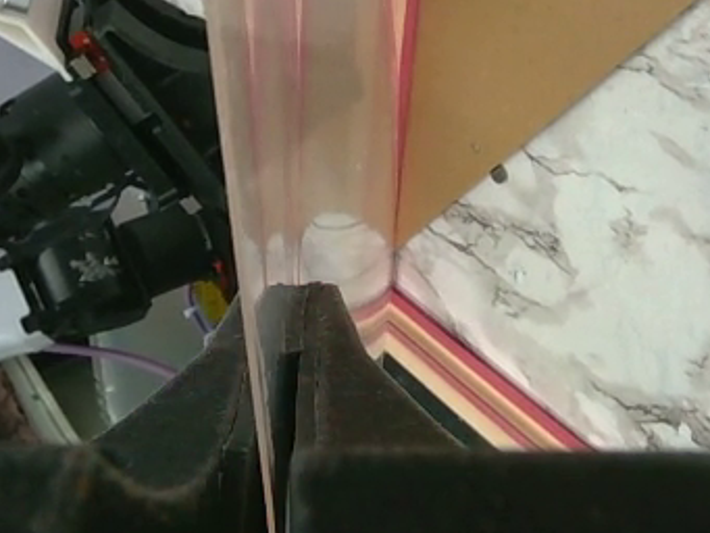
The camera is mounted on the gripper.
Q1. How far is point column 652, row 184 from point column 461, row 432?
A) 8.1 inches
B) 11.5 inches
A1. A)

Q2. does the camera sit more than 9 inches from point column 313, row 307
A) No
B) Yes
A2. A)

Q3. If you stretched a string from point column 542, row 290 straight to point column 554, row 311, how long would it be?
A3. 0.4 inches

Q4. Please tell me the depth of point column 461, row 432 as seen from the camera.
A) 30.0 inches
B) 18.2 inches
A4. B)

Q5. Quick one: depth of point column 652, row 184?
A) 5.8 inches
B) 12.0 inches
C) 24.8 inches
A5. B)

Q6. Less than 30 inches from the camera: is that where point column 542, row 290 is?
A) No
B) Yes
A6. B)

